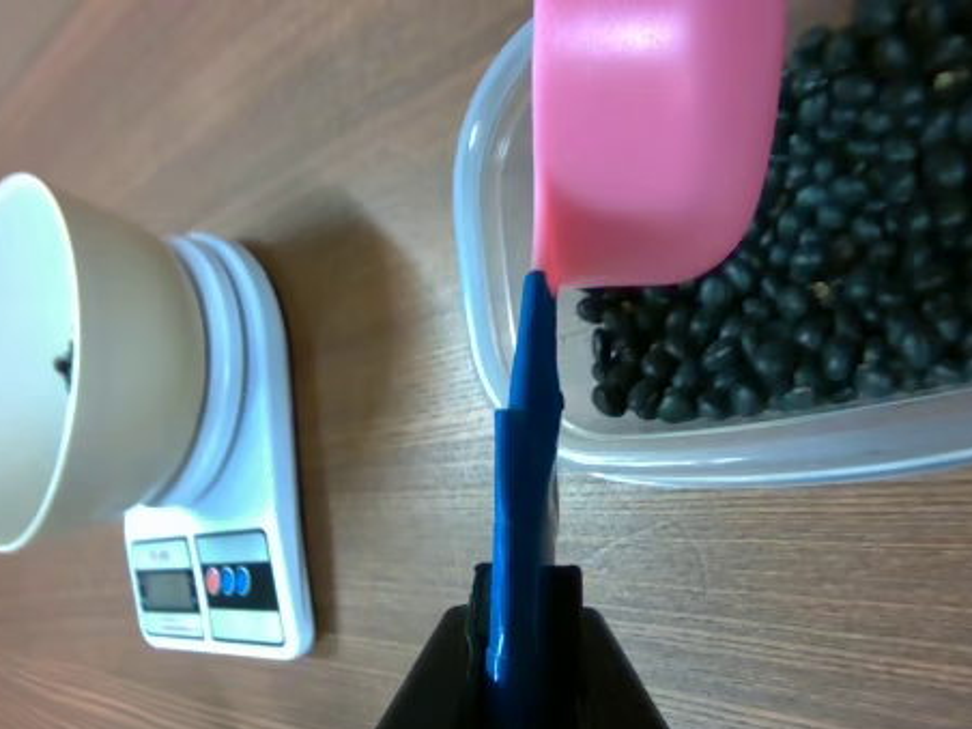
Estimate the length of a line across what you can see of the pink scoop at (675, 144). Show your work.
Physical size ~ 3.8 cm
Edge pixels: (534, 144), (770, 144)
Size in the image = 770 - 534 = 236 px
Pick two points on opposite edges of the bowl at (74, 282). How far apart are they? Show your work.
Physical size ~ 13.5 cm
Edge pixels: (75, 198), (75, 525)
Size in the image = 525 - 198 = 327 px
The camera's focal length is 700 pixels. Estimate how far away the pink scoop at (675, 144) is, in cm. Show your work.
Distance = focal length * physical size / size in the image = 700 * 3.8 / 236 = 11.3 cm
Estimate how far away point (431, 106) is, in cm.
29.5
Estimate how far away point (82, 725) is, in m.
0.488
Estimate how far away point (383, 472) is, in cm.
30.6
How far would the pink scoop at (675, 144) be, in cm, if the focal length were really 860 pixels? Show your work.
Distance = focal length * physical size / size in the image = 860 * 3.8 / 236 = 13.8 cm
